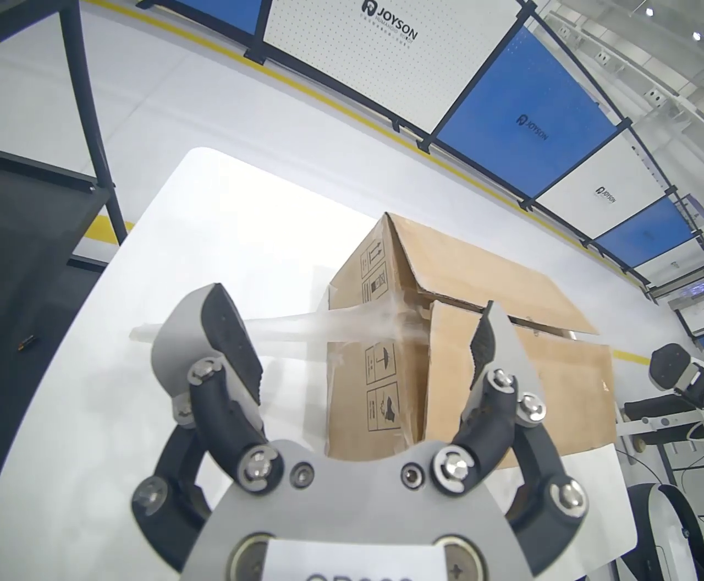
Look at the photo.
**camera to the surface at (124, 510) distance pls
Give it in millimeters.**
~198mm.

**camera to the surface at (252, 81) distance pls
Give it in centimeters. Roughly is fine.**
~174cm.

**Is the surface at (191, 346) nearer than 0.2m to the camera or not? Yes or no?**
Yes.

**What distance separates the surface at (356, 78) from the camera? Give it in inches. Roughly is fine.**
~77in.

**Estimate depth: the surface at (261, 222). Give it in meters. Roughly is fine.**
~0.41m.

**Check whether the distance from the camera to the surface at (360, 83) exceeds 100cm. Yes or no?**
Yes.

